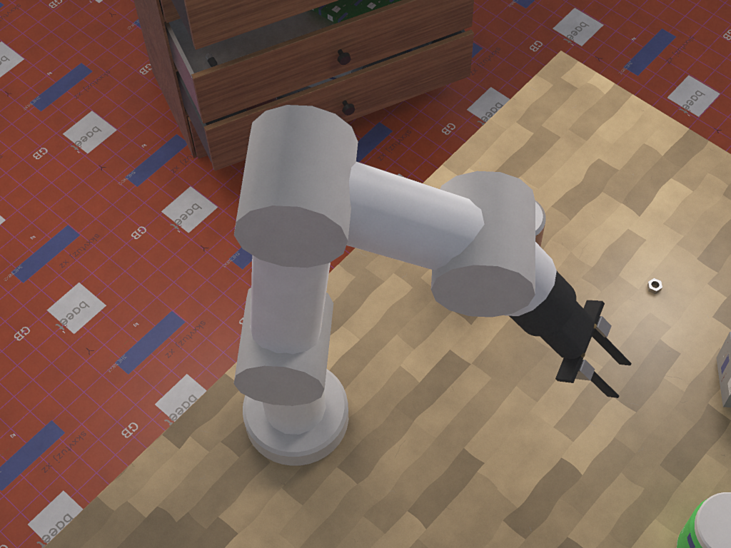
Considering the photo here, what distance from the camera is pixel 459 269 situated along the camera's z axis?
3.422ft

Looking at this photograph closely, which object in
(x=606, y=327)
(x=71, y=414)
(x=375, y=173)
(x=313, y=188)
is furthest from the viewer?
(x=71, y=414)

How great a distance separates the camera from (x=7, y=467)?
2.320 metres

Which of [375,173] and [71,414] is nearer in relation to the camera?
[375,173]

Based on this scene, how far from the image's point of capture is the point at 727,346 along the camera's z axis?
1.393 metres

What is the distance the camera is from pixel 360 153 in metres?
2.700

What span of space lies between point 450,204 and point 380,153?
167.1 cm

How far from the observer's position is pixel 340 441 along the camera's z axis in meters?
1.386

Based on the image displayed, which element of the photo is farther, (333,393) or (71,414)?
(71,414)

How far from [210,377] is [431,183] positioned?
3.220 ft

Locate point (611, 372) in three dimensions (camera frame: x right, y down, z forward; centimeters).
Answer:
(29.9, 12.0, 143.3)

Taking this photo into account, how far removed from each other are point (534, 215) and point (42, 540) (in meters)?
1.483

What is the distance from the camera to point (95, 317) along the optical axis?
249.0cm

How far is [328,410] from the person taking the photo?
1.376m

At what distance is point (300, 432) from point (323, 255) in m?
0.421

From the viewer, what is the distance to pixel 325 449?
1364 millimetres

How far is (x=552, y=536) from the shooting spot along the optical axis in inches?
52.31

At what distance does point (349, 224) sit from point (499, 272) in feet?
0.500

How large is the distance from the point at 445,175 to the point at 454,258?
55.5cm

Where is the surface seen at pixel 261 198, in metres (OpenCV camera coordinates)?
(-0.083, -0.061, 0.943)

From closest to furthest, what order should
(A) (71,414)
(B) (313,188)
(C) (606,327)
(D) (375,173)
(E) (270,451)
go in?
(B) (313,188)
(D) (375,173)
(C) (606,327)
(E) (270,451)
(A) (71,414)

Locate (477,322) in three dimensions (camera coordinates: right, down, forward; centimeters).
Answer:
(14.0, 6.1, 147.2)

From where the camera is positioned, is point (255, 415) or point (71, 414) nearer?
point (255, 415)
